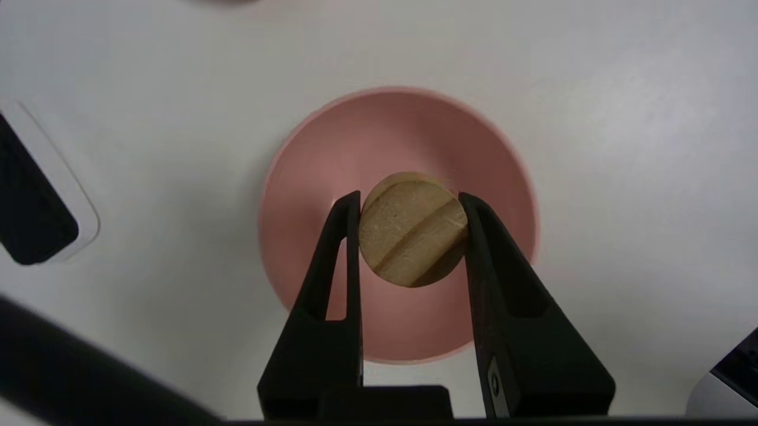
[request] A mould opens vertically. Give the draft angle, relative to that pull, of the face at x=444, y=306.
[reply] approx. 23°
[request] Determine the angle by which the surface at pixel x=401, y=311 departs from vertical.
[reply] approx. 27°
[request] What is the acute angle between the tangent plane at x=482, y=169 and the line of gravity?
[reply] approx. 29°
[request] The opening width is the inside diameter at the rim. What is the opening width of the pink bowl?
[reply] approx. 13.9 cm
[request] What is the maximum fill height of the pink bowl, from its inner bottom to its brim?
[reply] approx. 5.9 cm
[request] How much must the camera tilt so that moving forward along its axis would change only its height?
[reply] approx. 11°
